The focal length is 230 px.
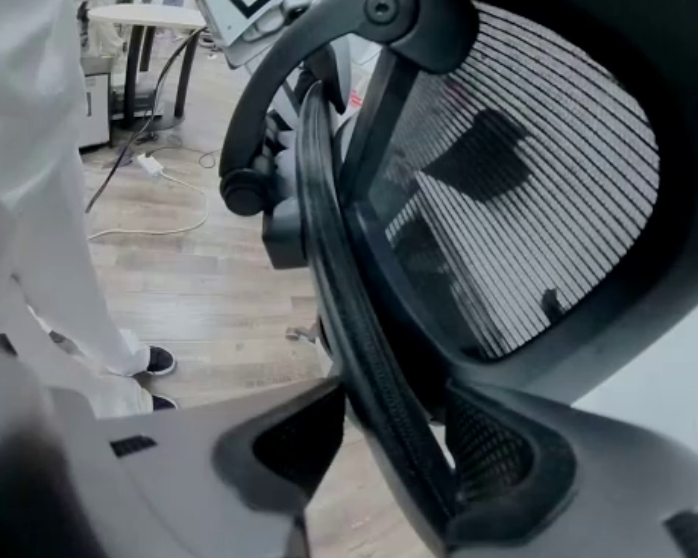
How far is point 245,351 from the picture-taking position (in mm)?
866

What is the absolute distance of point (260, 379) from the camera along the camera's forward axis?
856 millimetres

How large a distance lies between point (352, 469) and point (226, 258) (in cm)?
110.7

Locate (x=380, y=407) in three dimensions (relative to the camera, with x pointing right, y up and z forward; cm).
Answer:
(1.1, -5.4, 9.0)

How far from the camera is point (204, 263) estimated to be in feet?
3.10

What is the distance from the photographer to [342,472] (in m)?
0.88

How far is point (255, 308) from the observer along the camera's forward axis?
965 mm

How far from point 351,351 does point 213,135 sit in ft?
6.13

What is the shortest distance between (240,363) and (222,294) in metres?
0.28

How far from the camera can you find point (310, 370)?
3.135 ft

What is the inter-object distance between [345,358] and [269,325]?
0.94 metres

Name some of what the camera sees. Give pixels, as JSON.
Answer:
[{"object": "backrest", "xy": [516, 197]}]

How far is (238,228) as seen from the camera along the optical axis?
1.11m

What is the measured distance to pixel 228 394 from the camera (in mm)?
779

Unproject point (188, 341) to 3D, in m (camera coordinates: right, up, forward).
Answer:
(-0.592, -0.232, 0.775)
